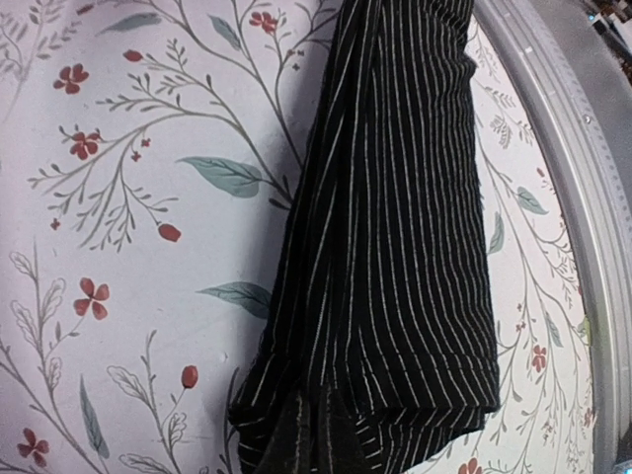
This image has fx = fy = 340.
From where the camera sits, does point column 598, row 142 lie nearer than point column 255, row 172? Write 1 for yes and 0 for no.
0
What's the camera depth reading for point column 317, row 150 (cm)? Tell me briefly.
I'd say 12.5 cm.
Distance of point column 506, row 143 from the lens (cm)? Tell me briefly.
It's roughly 18.3 cm from the lens.
